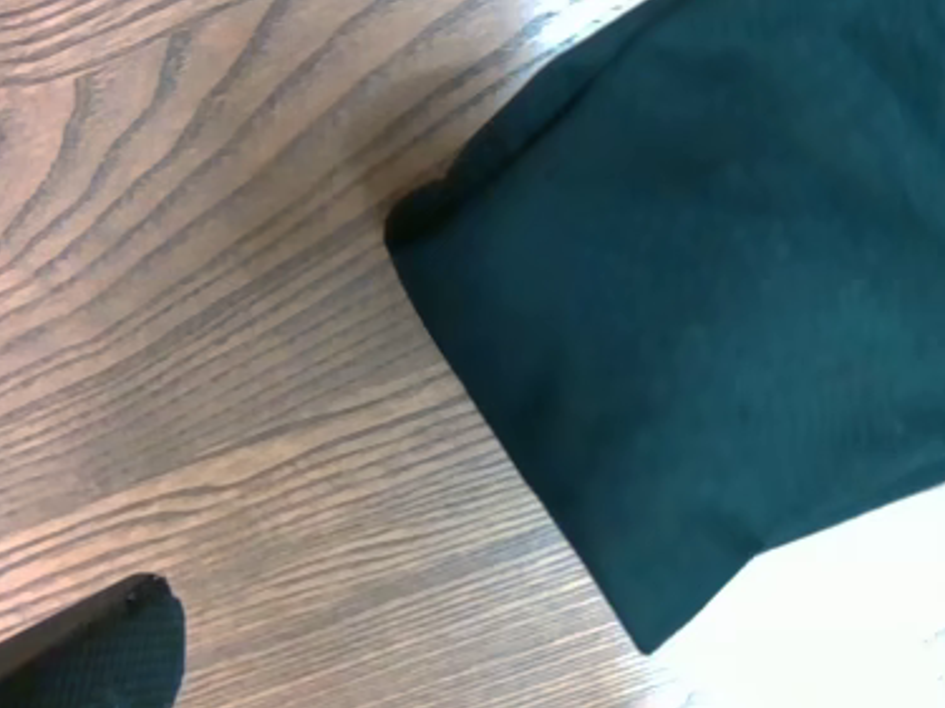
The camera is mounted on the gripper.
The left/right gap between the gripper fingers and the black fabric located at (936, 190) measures 11.2 centimeters to the right.
